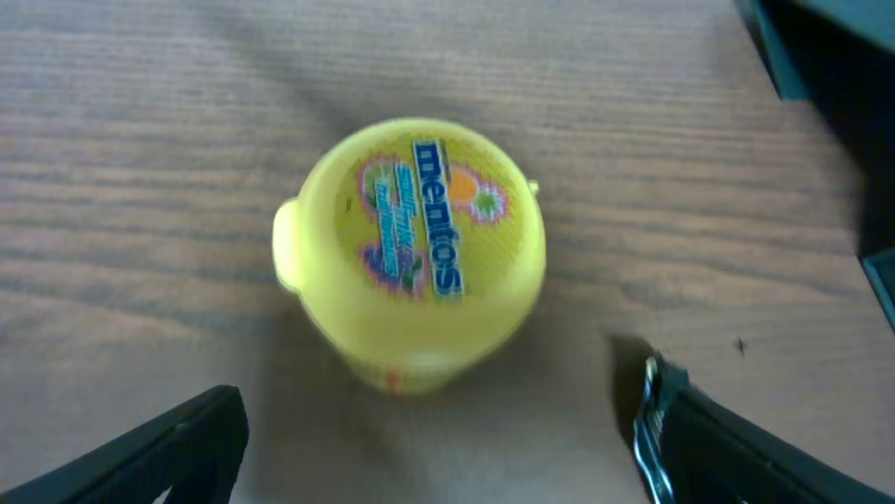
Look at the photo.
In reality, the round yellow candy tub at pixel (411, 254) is 5 cm wide.
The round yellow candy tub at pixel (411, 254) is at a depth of 9 cm.
